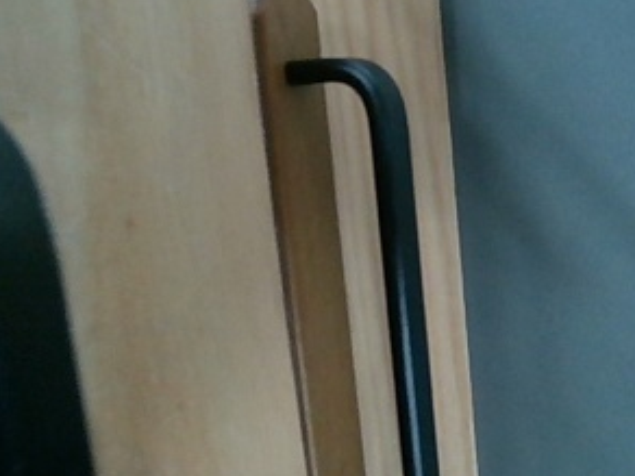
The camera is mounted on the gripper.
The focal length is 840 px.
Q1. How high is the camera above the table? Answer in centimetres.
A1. around 34 centimeters

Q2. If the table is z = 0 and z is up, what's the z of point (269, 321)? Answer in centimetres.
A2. around 16 centimeters

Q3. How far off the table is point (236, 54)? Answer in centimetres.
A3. around 16 centimeters

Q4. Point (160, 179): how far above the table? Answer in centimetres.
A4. around 19 centimeters

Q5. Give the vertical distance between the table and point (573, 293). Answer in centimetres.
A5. around 0 centimeters

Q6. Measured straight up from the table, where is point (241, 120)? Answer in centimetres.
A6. around 16 centimeters

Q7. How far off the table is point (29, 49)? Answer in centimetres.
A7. around 22 centimeters

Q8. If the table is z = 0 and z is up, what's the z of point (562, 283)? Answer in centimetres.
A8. around 0 centimeters

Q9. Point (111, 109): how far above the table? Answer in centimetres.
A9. around 21 centimeters

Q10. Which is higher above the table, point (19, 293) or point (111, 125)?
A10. point (19, 293)

